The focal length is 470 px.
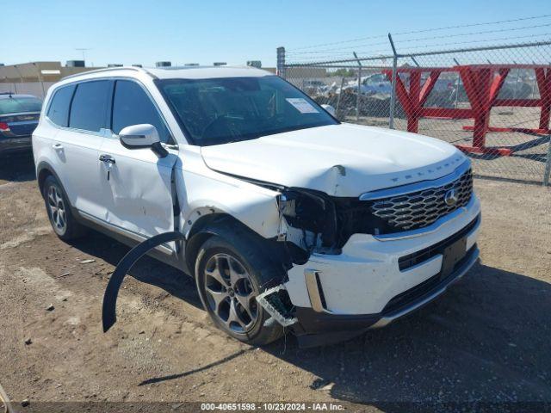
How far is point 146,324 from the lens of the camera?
374cm

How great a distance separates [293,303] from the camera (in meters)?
2.79

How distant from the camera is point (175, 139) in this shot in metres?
3.56

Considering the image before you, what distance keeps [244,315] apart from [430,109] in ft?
28.9

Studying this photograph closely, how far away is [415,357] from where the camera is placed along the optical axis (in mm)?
3107

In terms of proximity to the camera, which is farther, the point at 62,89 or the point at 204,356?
the point at 62,89

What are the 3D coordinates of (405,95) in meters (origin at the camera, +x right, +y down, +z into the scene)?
(3.13, -2.68, 11.23)

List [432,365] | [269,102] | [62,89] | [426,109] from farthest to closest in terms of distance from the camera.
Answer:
[426,109], [62,89], [269,102], [432,365]

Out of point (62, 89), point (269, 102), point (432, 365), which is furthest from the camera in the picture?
point (62, 89)

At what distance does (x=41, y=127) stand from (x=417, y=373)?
4.89m

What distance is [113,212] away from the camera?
4.30 meters

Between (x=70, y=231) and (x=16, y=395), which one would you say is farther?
(x=70, y=231)

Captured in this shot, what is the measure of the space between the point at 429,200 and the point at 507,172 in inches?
241

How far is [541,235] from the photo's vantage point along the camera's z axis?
16.8 feet

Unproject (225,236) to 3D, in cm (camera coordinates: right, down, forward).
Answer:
(-33, 19, 303)

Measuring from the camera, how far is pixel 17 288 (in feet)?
14.9

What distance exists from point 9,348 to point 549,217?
19.3ft

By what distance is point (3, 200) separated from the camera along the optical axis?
7.89 m

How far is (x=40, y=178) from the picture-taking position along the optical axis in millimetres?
5633

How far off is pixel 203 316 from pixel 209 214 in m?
1.03

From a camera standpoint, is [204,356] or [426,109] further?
[426,109]

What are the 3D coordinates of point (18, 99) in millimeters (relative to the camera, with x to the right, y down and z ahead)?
(-5939, -2477, 10805)

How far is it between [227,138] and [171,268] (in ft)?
5.82
